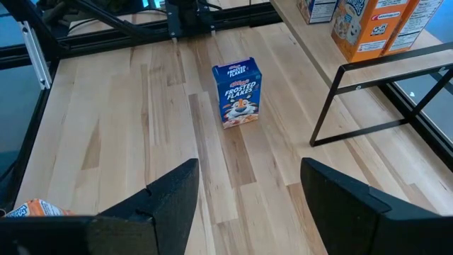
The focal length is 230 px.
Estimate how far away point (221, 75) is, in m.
0.360
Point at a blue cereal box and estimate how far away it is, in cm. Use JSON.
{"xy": [236, 75], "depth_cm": 35.9}
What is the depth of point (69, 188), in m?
0.395
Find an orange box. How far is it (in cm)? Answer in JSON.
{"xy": [367, 18], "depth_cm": 27.4}
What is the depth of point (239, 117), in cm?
43.9
